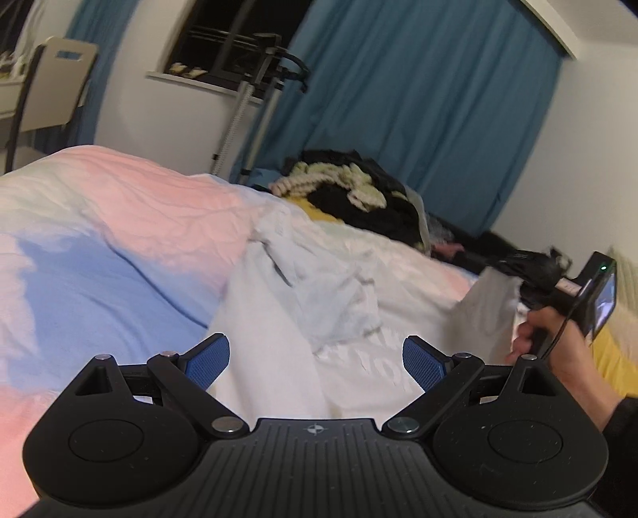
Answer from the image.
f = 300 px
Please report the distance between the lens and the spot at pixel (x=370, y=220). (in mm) 1203
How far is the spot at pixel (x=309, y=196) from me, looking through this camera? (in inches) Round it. 52
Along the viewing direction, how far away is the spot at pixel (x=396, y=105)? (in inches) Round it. 57
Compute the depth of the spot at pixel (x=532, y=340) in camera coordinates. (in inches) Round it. 11
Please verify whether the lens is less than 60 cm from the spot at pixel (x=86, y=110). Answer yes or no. No.
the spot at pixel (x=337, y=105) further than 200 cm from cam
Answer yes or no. No.
